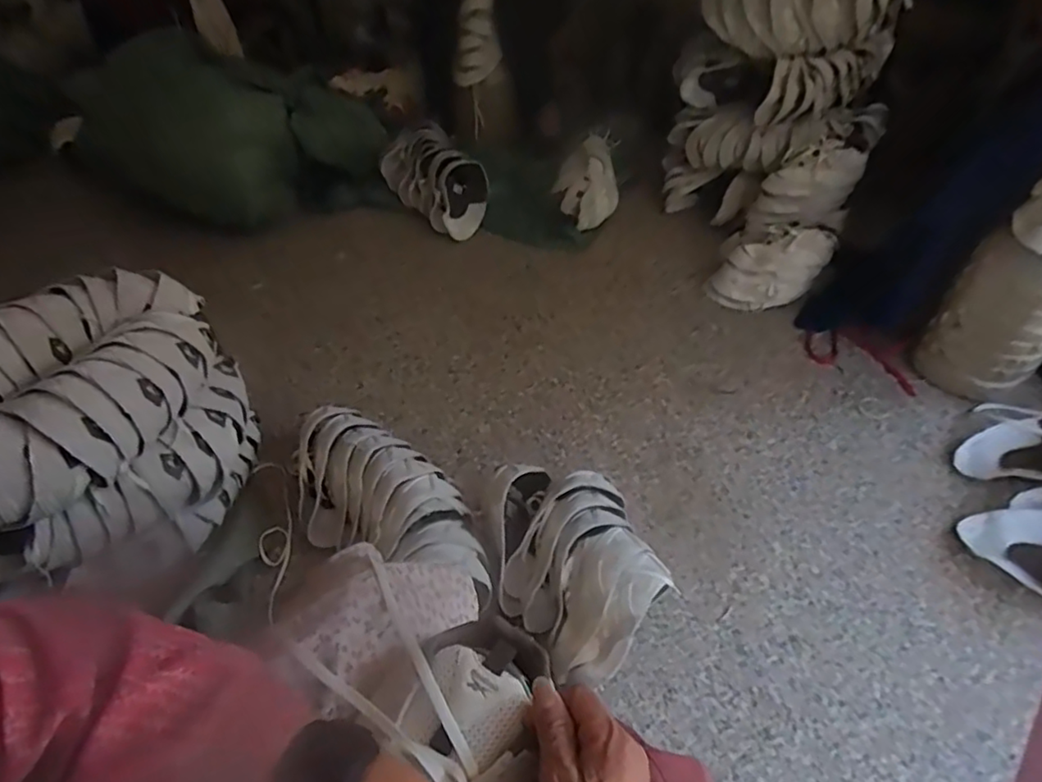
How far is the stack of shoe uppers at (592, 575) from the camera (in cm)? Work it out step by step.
Opposite edges: (499, 467), (621, 664)
True span ≈ 33.3 cm
Span in the image = √((621 - 499)² + (664 - 467)²) = 232 px
Focal length ≈ 610 px
Depth = focal length × true span / span in the image = 610 × 33.3 / 232 = 87.6 cm
